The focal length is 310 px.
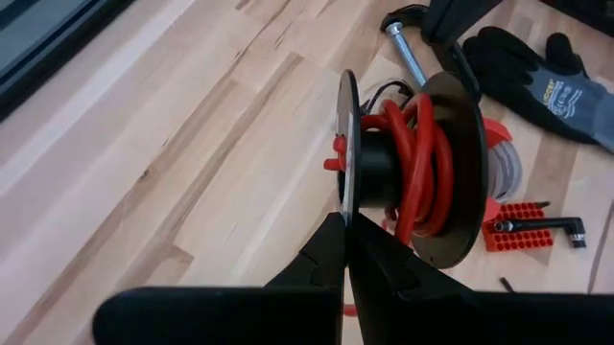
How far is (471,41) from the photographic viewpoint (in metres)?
0.379

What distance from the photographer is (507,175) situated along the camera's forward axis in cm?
29.7

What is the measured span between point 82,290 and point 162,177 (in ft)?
0.373

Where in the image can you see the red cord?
(421, 168)

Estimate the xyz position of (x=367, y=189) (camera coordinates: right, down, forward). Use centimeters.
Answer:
(2.1, 0.5, 11.2)

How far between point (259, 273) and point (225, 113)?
16.5cm

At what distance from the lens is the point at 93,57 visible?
0.325m

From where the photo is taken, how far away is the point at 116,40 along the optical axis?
0.335 metres

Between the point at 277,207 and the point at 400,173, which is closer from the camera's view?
the point at 400,173

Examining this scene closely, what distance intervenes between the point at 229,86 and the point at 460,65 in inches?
10.65

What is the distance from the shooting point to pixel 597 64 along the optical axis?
0.411 meters

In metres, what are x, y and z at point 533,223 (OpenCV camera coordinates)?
(0.223, 0.048, 0.305)

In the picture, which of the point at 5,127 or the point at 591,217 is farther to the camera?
the point at 591,217

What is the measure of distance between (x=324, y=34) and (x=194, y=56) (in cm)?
15.3

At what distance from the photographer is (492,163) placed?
31.4 cm

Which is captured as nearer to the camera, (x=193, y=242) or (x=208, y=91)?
(x=193, y=242)

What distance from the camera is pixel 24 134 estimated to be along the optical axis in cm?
29.2

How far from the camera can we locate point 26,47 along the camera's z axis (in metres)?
0.299
